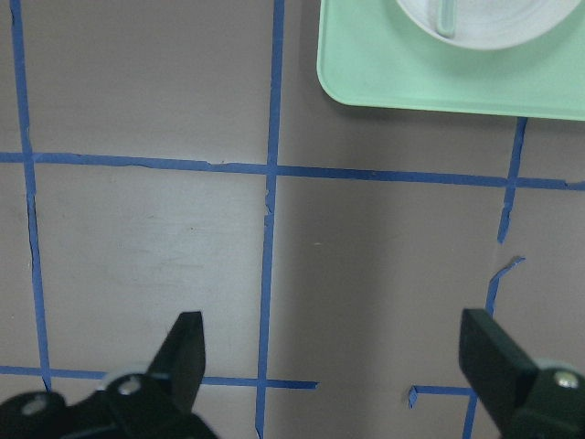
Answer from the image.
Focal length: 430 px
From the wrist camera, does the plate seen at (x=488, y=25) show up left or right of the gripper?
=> Right
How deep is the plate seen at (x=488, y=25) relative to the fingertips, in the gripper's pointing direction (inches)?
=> 10.7in
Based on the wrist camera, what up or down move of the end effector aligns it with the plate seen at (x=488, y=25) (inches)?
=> Up: 6.4in
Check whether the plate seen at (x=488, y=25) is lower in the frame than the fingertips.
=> No
